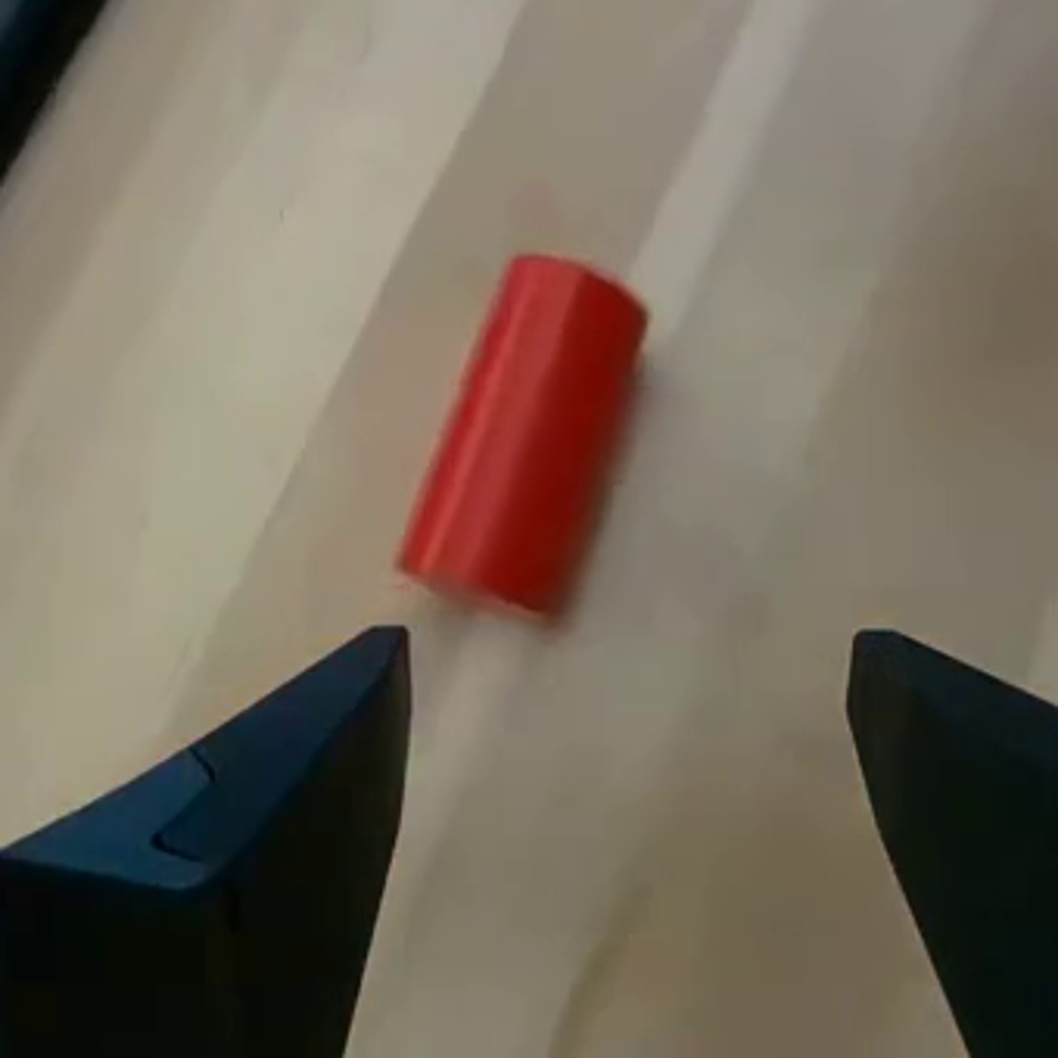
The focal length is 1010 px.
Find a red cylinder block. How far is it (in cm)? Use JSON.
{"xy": [527, 434], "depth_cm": 16.7}
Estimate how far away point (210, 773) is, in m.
0.07
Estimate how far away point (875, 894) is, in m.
0.16
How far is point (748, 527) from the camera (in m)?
0.18
